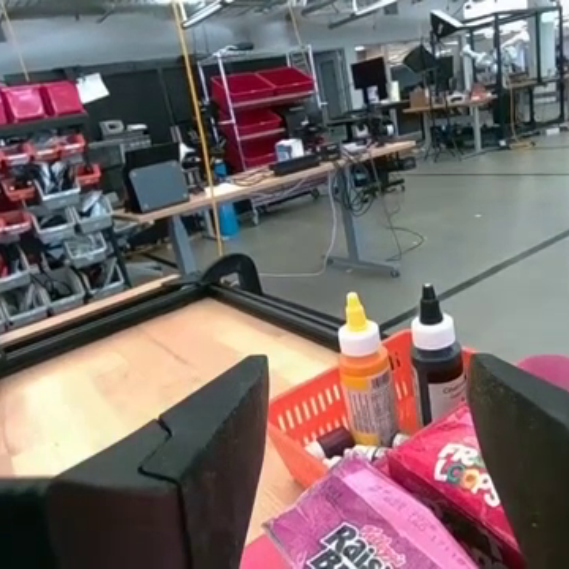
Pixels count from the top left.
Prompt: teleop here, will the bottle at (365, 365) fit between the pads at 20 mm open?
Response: nope

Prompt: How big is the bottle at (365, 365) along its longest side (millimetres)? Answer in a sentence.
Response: I'd say 108 mm.

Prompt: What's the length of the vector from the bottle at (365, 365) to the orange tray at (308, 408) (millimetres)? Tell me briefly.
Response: Just about 60 mm.

